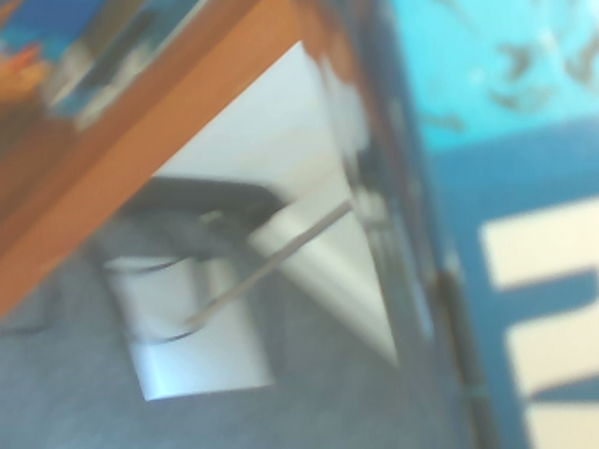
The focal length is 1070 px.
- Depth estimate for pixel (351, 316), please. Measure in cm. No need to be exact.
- Somewhere near 184 cm.
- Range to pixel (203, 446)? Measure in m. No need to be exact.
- 1.49 m or so.
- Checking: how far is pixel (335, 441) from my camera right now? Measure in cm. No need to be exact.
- Looks like 167 cm.
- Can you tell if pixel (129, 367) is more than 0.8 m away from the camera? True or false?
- True
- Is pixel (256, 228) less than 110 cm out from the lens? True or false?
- False
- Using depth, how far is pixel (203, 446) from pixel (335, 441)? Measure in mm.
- approx 263 mm
